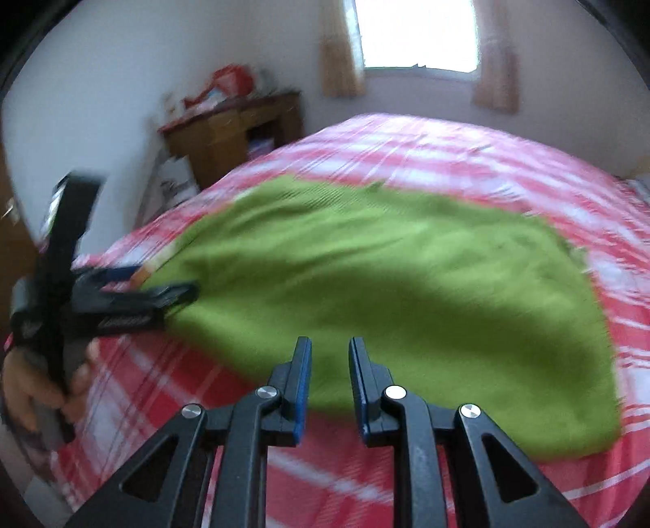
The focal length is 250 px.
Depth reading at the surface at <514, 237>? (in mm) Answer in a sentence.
I'd say 189 millimetres.
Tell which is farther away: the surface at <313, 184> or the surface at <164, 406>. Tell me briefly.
Probably the surface at <313, 184>.
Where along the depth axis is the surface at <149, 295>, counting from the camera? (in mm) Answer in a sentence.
I'd say 141 millimetres.
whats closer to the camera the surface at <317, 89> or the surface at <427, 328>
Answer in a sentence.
The closer one is the surface at <427, 328>.
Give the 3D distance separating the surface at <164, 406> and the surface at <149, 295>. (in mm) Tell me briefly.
About 76 millimetres apart.
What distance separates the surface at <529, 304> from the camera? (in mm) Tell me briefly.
124 millimetres or so.
